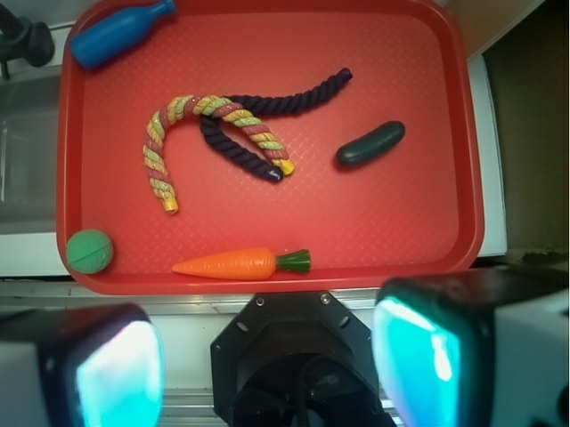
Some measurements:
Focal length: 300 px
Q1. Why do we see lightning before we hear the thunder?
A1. Light travels much faster than sound, so the flash reaches us first.

Q2. Please estimate how far the blue bottle at pixel x=117, y=34 lies from the red tray at pixel x=476, y=178. Round it. Spell it out.
A2. Fifteen inches.

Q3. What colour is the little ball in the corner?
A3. Green.

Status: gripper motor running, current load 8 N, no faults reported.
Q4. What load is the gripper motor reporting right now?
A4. 8 N.

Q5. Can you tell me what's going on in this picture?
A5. A red tray seen from above holds a blue bottle, two twisted ropes, a dark green cucumber-like object, a green ball and a carrot, with parts of a gripper at the bottom edge.

Q6. Say the depth of the blue bottle at pixel x=117, y=34. Round it. Spell it out.
A6. Ten inches.

Q7. Judge whether the point at x=255, y=293 lies more than 20 inches away from the camera. True or false?
A7. False.

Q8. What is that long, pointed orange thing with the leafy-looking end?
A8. A carrot, probably a toy one.

Q9. Camera distance of the red tray at pixel x=476, y=178? Round it. Spell it out.
A9. Eleven inches.

